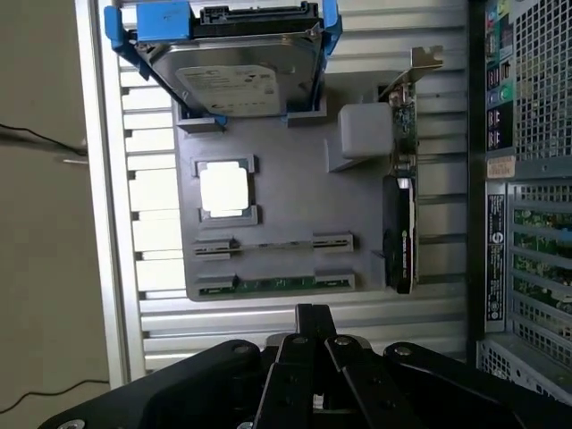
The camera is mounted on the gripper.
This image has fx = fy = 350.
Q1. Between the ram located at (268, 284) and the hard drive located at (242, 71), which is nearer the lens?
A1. hard drive

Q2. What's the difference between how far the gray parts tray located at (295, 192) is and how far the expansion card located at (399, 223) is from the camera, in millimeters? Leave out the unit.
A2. 70

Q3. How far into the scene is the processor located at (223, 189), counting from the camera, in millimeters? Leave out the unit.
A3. 319

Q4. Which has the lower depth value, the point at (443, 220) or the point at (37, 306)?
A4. point at (443, 220)

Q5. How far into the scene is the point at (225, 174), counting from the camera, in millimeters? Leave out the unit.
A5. 318

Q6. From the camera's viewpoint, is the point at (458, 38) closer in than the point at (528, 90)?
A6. no

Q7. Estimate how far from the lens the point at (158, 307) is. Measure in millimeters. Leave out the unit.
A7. 351

